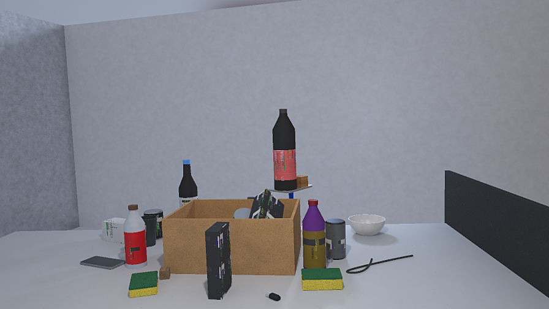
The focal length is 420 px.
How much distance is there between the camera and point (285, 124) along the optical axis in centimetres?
159.8

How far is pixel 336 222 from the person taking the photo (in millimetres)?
1362

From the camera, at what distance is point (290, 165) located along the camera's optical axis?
5.266 feet

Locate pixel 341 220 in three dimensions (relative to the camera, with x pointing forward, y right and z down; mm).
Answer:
(1383, 220, 216)

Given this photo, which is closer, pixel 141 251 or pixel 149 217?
pixel 141 251

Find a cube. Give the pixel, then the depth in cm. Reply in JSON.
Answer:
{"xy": [302, 181], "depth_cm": 166.6}

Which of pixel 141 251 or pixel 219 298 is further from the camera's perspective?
pixel 141 251

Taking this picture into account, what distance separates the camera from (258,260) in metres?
1.253

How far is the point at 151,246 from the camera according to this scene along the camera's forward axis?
157.7 cm

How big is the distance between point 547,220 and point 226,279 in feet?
2.715

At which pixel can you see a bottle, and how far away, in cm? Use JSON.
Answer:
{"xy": [135, 240], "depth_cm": 133.4}

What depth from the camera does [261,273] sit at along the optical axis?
1.255 meters

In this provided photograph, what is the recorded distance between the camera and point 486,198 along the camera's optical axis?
1.372m

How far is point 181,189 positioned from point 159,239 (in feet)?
0.697

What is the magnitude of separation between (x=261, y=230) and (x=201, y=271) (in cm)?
22.9

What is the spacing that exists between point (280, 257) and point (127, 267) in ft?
1.653

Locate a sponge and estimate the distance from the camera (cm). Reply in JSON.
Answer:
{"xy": [321, 279], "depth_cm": 113.0}

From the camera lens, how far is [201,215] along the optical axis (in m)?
1.567

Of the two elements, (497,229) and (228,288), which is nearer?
(228,288)

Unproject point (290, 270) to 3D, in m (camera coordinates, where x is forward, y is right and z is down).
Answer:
(1.244, 0.046, 0.342)
